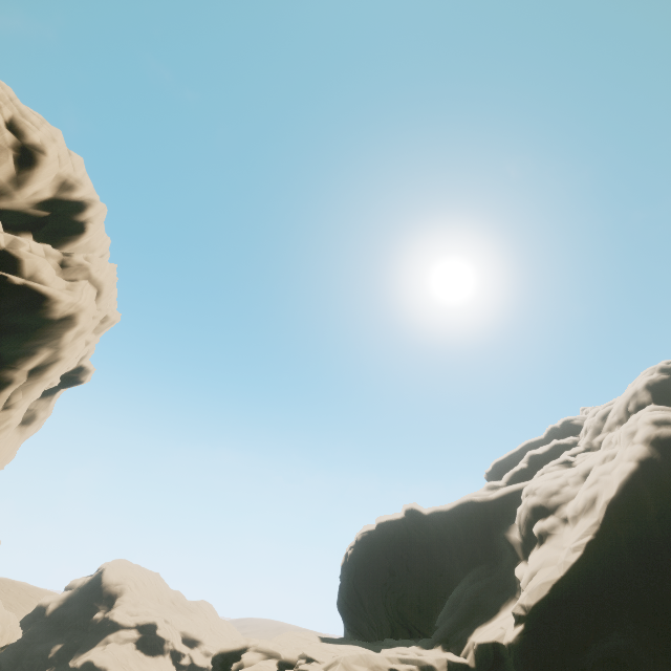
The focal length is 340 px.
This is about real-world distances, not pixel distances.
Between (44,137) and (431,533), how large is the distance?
4905 cm

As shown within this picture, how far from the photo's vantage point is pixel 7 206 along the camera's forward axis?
74.2ft

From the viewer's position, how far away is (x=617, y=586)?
18000 millimetres

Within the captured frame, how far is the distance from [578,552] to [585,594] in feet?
7.02

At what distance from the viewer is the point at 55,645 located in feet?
203

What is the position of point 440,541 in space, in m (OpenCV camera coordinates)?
(11.37, 22.22, 36.19)

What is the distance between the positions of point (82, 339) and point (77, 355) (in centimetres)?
224

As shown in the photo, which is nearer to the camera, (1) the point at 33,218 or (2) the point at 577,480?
(1) the point at 33,218

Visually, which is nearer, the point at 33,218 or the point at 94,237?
the point at 33,218

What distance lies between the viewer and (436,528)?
1457 inches

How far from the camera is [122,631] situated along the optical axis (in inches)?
2501

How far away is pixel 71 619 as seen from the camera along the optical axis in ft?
221

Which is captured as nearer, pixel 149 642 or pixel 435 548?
pixel 435 548

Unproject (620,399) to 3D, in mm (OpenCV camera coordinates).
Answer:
(29006, 6570, 34188)

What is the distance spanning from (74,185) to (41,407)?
2828cm

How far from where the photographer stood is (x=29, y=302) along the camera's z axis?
21344 mm

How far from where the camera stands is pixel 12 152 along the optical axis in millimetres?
21031

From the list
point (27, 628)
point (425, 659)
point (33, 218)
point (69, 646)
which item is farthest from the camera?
point (27, 628)

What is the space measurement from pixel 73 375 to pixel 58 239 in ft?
60.6

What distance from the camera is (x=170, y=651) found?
63188mm

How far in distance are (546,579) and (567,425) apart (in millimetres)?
31270

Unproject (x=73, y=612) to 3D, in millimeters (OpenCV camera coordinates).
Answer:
(-53409, 56620, 68500)

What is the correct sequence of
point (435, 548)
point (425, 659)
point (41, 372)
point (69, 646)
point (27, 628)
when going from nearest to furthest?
point (425, 659) < point (41, 372) < point (435, 548) < point (69, 646) < point (27, 628)
